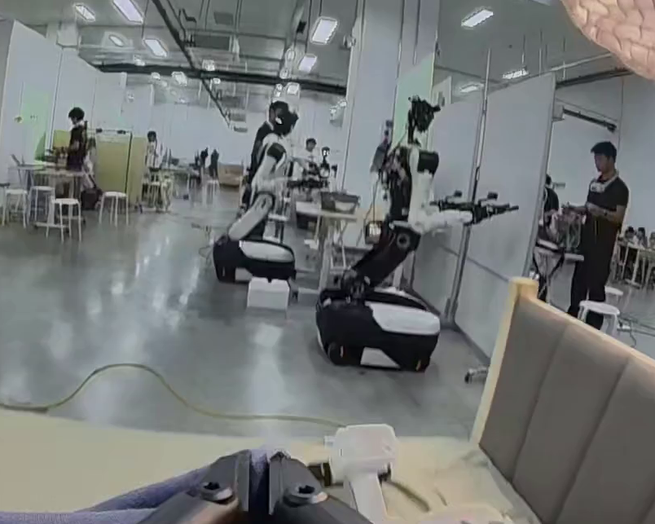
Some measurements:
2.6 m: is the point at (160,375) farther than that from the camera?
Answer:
no
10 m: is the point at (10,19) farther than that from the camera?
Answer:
no
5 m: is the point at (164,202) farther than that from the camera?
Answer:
yes
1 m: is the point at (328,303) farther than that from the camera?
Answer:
yes
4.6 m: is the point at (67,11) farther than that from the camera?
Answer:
yes
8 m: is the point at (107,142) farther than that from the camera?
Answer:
no
